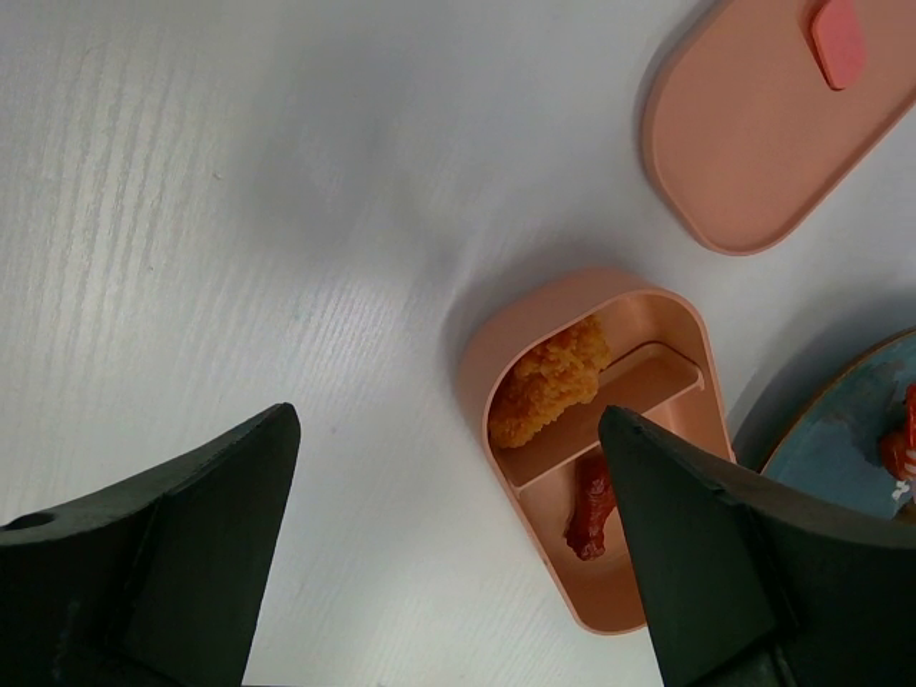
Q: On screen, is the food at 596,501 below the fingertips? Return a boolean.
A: True.
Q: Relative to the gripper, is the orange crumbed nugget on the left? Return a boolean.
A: False
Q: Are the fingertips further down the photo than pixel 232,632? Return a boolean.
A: False.
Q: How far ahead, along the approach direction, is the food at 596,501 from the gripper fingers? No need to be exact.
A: Roughly 0.04 m.
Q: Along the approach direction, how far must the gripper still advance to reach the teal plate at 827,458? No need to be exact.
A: Roughly 0.09 m.
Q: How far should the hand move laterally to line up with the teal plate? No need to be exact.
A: 0.23 m to the right.
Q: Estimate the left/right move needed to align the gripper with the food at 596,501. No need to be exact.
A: 0.07 m to the right.
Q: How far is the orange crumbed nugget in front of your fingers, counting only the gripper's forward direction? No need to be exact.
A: Roughly 0.05 m.
